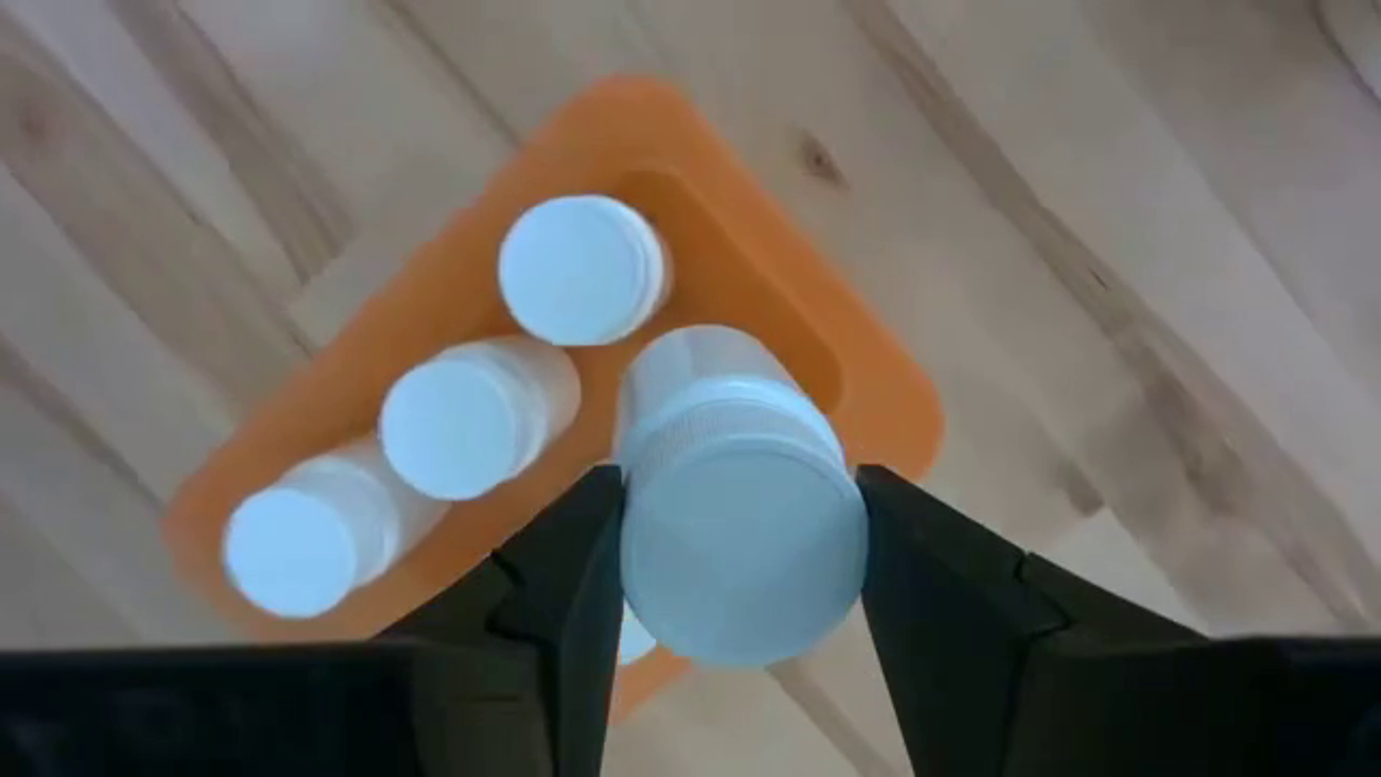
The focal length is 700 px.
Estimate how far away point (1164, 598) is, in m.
0.246
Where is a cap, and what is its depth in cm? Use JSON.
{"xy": [583, 262], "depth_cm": 16.7}
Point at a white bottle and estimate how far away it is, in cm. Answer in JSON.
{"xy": [324, 529], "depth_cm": 17.9}
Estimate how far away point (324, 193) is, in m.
0.237
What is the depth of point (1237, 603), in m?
0.244
